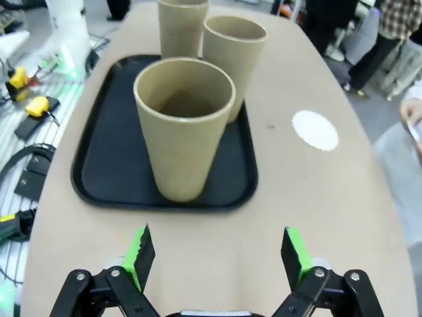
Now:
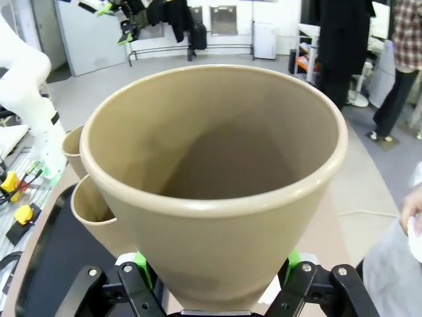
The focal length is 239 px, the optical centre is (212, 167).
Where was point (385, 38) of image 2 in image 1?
[371, 6]
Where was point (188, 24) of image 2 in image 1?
out of view
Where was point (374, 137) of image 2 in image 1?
[347, 88]
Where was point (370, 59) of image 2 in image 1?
[353, 20]
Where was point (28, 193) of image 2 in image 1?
[38, 90]
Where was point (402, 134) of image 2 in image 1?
[373, 92]
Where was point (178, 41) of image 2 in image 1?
out of view
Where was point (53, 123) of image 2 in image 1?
[82, 15]
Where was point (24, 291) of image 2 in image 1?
[81, 154]
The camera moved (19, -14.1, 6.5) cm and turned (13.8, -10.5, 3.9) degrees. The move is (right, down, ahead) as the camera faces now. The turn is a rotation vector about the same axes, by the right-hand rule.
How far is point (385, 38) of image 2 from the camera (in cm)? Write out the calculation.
Match in image 1: (371, 6)
Lens distortion: too large to triangulate
Estimated depth ≈ 193.7 cm
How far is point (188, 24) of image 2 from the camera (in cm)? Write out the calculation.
Match in image 1: out of view, so can't triangulate
Estimated depth ≈ 313.8 cm
